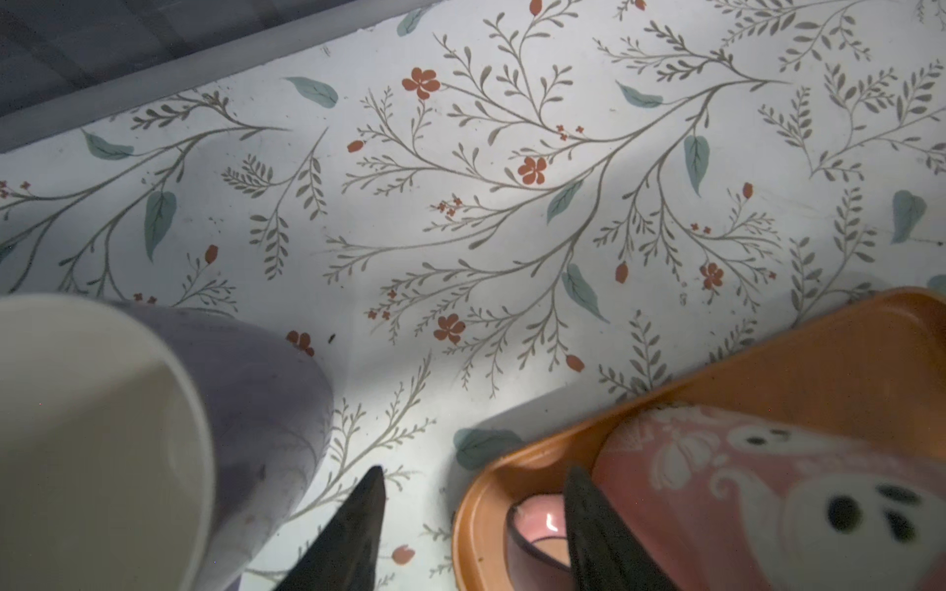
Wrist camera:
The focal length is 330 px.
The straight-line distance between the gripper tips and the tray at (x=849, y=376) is 20.1 cm.
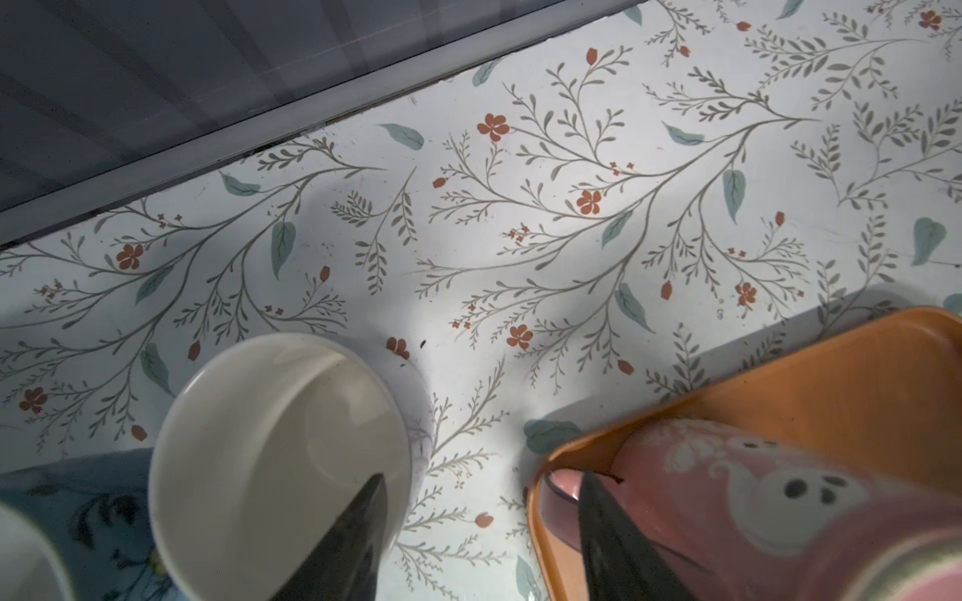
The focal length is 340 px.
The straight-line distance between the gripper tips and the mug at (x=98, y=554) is 11.2 cm.
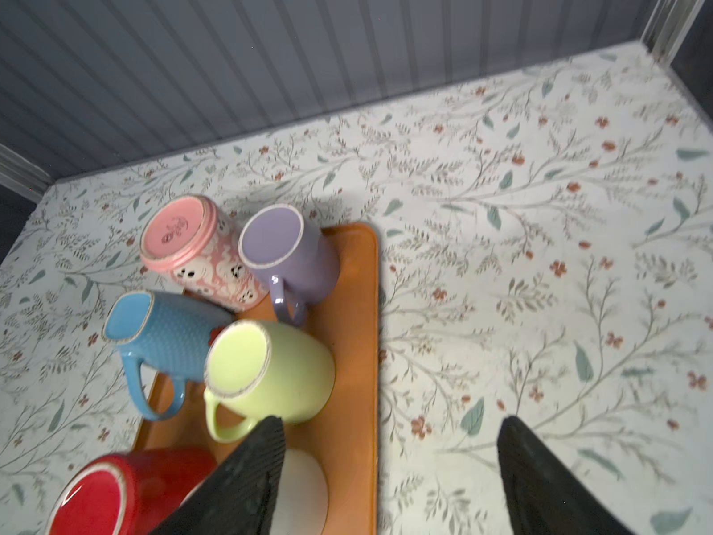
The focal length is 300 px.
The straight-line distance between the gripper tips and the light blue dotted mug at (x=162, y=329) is 28.6 cm.
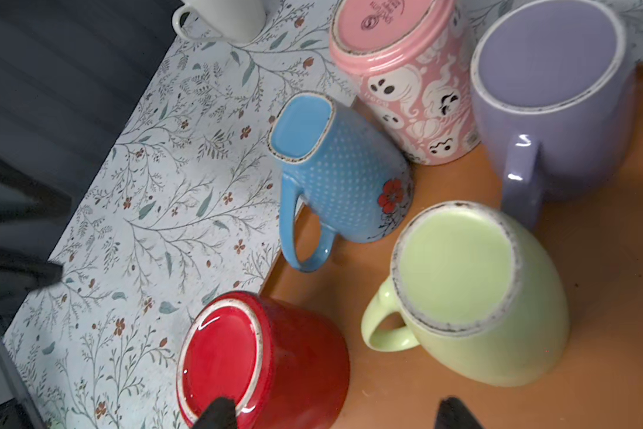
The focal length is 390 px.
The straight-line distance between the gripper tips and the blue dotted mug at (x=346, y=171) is 17.6 cm.
